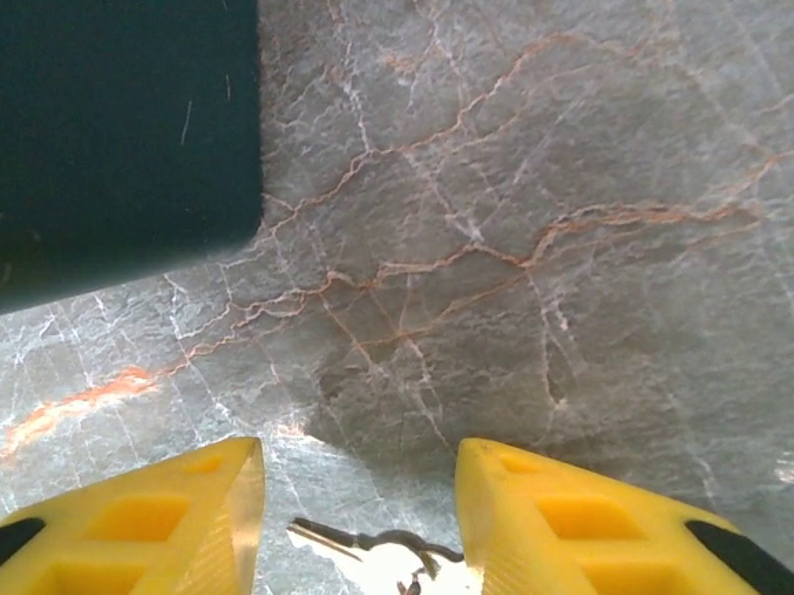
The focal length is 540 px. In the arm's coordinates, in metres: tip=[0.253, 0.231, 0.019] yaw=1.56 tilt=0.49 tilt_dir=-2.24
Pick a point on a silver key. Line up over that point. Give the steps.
Silver key: pixel (355, 540)
Where the gripper would land: (373, 447)
Offset right in the image ≈ -0.004 m
Offset up in the image ≈ -0.020 m
Image right, in the arm's axes = (cos(yaw), sin(yaw)) = (cos(1.56), sin(1.56)) = (0.011, 1.000)
Image up, in the arm's axes = (-sin(yaw), cos(yaw)) = (-1.000, 0.011)
Move = offset right × image right + offset up × image up = -0.004 × (0.011, 1.000) + (-0.020) × (-1.000, 0.011) = (0.020, -0.004) m
New position = tip + move = (0.253, 0.231) + (0.020, -0.004) = (0.273, 0.227) m
Distance to move = √(0.020² + (-0.004)²) = 0.02040 m
Lined up to begin with (within 0.02 m)? 0.02040 ≥ 0.02, so no
